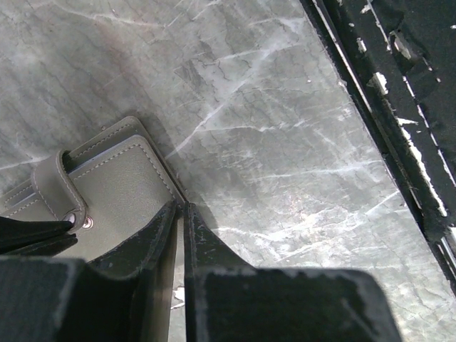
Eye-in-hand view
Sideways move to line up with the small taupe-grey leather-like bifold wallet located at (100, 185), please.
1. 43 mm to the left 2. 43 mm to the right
1. 43 mm to the left
